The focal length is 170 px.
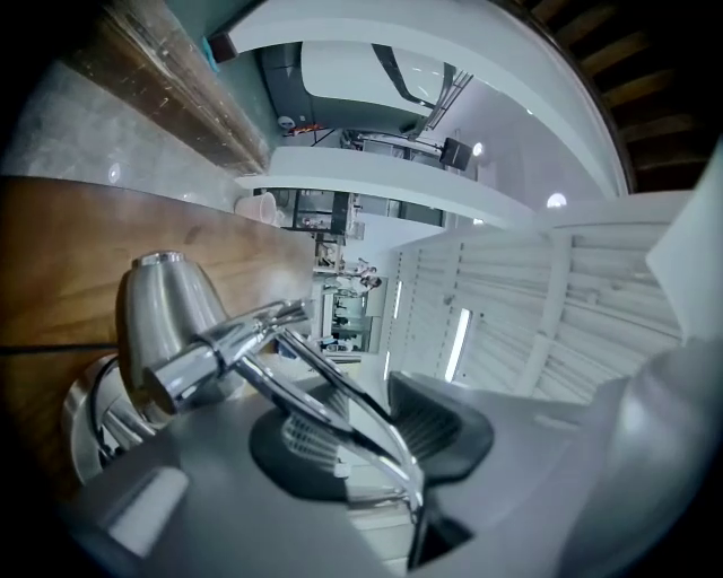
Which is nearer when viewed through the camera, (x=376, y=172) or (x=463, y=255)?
(x=376, y=172)

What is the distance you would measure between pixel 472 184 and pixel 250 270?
5.051 ft

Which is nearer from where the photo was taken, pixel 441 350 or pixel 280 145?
pixel 280 145

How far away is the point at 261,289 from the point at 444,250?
3.523 m

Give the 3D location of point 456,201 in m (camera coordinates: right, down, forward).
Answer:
(0.688, -0.653, 1.101)

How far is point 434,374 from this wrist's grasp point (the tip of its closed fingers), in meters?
3.804

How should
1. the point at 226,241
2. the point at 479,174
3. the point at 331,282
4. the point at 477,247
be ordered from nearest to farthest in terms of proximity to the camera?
the point at 226,241, the point at 477,247, the point at 331,282, the point at 479,174

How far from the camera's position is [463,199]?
1.100m

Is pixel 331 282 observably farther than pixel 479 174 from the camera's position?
No

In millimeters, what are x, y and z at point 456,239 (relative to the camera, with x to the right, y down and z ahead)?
(1614, -859, 2715)

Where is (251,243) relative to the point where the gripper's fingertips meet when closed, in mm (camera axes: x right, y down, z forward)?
(-225, -141, 175)

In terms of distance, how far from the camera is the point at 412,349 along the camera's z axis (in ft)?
13.877

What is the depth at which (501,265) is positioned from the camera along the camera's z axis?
187.1 centimetres

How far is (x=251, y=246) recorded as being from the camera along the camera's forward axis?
28.6 centimetres

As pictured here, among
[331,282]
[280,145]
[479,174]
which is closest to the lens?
[280,145]

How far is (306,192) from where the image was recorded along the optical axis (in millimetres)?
1631

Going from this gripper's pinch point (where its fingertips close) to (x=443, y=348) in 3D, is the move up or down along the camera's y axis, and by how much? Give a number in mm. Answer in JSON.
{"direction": "down", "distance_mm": 1101}

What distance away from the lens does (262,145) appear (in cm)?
78.8

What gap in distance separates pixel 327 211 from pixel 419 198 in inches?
39.56

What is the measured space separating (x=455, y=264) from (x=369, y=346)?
4.332m

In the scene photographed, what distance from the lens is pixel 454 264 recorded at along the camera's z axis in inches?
112.43

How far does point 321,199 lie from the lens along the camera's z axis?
168.9 centimetres

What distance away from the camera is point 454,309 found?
2825 mm

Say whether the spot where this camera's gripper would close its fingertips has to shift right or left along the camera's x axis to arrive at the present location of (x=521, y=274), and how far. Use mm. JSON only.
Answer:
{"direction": "right", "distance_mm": 1803}

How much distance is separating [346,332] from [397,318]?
1887 mm

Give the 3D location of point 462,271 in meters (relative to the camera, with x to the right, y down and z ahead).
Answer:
(1.681, -0.298, 2.688)

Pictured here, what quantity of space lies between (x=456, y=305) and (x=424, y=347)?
4.671 ft
